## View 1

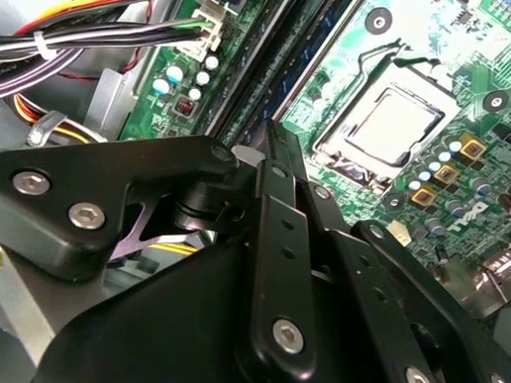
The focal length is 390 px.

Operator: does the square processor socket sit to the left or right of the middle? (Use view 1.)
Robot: right
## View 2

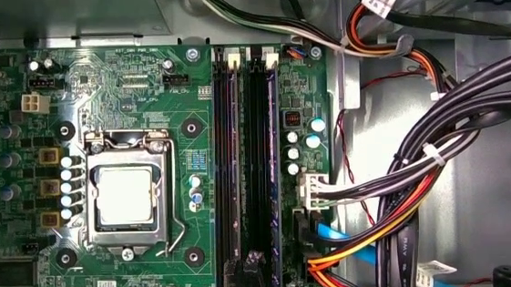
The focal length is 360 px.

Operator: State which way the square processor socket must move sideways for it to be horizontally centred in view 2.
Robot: right
